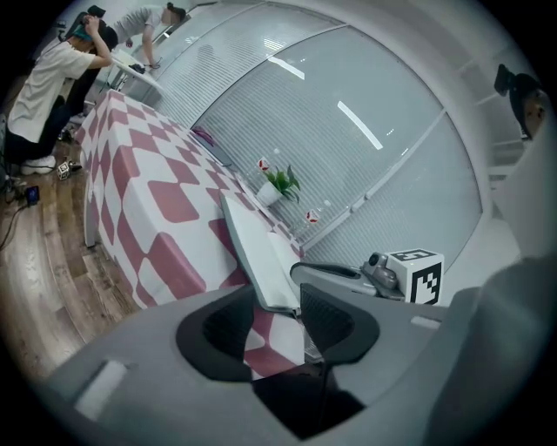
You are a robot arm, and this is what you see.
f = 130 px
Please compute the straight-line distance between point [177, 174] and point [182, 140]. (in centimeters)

Roughly 25.3 centimeters.

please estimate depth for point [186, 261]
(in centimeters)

Estimated at 12.4 centimeters.

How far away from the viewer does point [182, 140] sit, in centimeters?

Roughly 34.1 centimeters.

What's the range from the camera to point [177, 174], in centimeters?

Approximately 21.4 centimeters.

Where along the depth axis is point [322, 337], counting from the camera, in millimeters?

68 millimeters.

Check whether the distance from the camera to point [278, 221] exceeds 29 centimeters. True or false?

True.

